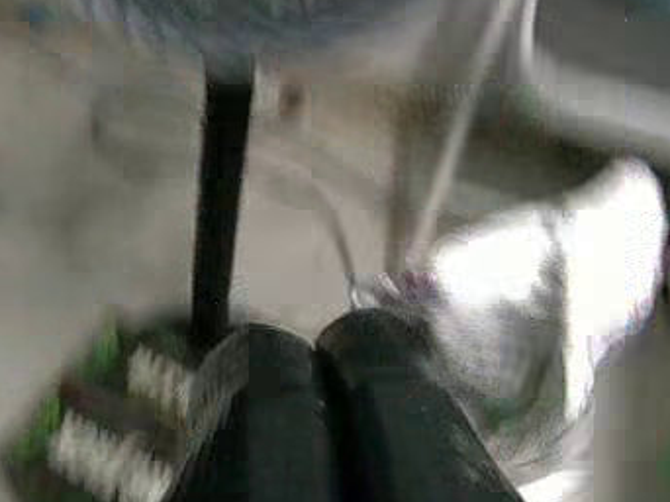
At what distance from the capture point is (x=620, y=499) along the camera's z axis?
916 millimetres

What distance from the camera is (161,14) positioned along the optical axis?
1.351ft

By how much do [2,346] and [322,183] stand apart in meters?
0.501

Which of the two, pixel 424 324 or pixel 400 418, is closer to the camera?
pixel 400 418

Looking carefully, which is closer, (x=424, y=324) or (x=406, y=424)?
(x=406, y=424)

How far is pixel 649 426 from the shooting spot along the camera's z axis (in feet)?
3.239

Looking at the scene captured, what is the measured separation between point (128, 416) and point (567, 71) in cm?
52.5

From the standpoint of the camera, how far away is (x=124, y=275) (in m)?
0.983

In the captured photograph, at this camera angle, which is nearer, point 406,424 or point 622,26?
point 406,424

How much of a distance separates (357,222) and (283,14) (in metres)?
0.719

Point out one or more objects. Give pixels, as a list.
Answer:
- crumpled white wad (543, 306)

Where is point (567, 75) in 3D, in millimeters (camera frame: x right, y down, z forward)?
(215, -163, 786)

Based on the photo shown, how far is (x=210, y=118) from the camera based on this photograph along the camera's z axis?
2.064 feet

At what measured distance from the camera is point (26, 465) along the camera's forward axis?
0.681 meters

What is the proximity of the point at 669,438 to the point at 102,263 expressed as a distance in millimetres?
718

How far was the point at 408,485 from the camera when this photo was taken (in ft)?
0.210

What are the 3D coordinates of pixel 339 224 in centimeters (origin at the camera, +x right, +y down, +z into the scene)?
(0.5, -3.5, 111.1)

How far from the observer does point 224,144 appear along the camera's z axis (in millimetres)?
642
